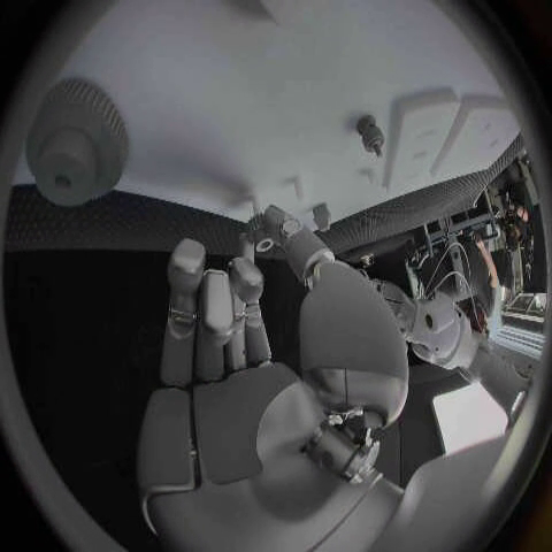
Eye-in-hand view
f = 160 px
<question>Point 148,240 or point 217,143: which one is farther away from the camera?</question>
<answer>point 148,240</answer>
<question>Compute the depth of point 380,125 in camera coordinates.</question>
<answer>about 71mm</answer>
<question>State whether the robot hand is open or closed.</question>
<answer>The hand is partly closed, with its fingers curled and its thumb brought in toward them.</answer>
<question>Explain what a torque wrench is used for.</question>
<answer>A torque wrench is used to tighten a bolt or nut to a specific torque.</answer>
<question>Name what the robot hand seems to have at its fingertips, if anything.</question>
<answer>A small ring-shaped part</answer>
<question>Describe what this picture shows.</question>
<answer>A grey robotic hand with jointed fingers reaches toward a white surface with ridged round parts on it, with a cluttered workspace visible off to the right.</answer>
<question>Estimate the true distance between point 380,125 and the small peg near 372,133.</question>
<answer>about 19mm</answer>
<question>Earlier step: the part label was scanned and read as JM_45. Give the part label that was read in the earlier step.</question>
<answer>The part label was JM_45.</answer>
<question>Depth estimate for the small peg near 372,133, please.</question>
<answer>about 67mm</answer>
